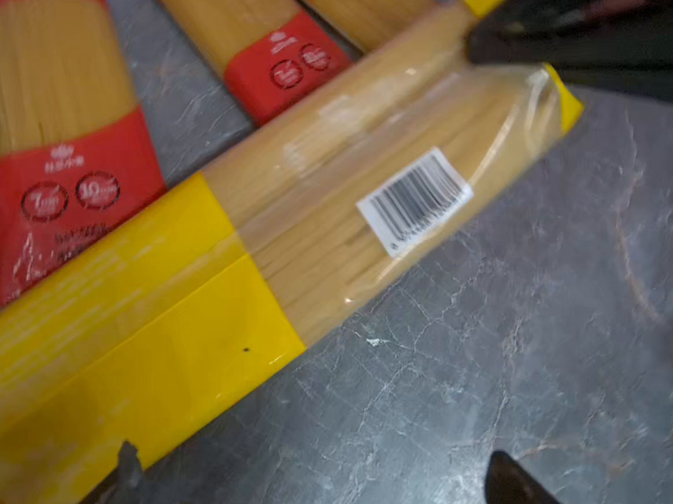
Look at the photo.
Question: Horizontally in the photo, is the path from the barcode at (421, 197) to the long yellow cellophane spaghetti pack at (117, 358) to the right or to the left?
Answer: left

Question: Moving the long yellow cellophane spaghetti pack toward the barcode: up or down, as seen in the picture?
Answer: up

